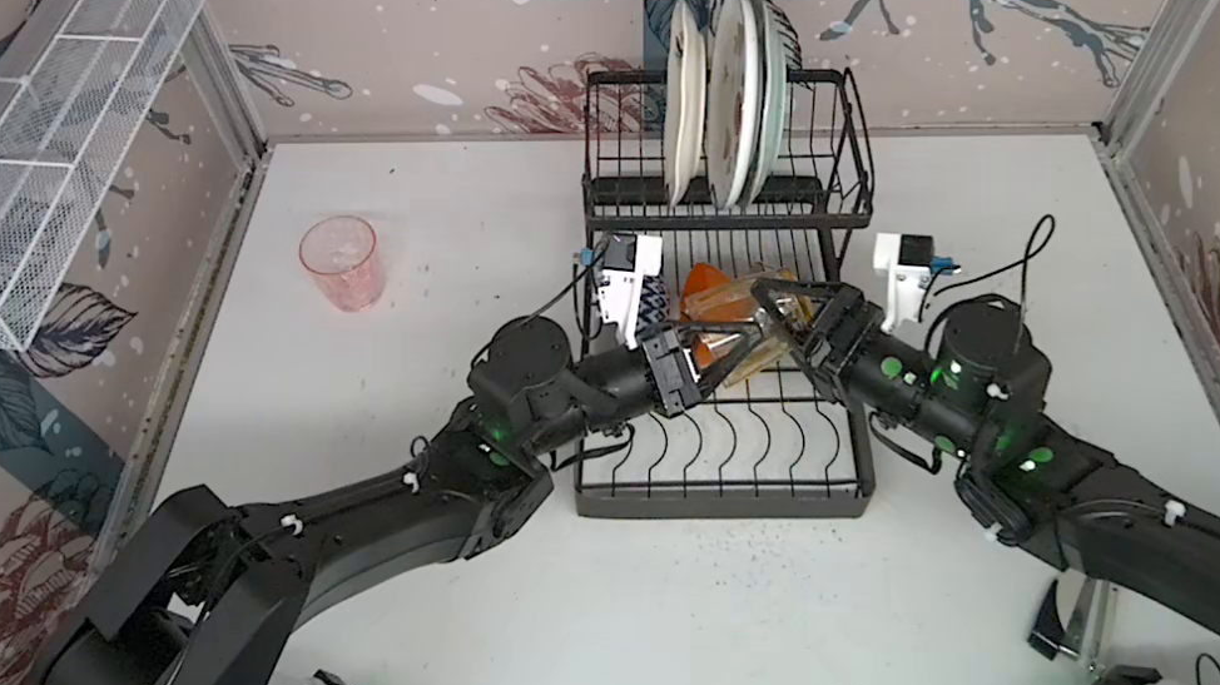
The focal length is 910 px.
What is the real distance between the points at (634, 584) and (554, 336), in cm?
35.5
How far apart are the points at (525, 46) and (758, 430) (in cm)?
56.2
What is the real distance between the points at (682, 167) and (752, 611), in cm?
41.8
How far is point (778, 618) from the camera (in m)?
0.83
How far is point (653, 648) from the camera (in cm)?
83.2
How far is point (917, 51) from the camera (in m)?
1.18
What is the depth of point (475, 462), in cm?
65.7
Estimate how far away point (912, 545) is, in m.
0.88
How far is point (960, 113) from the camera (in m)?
1.26
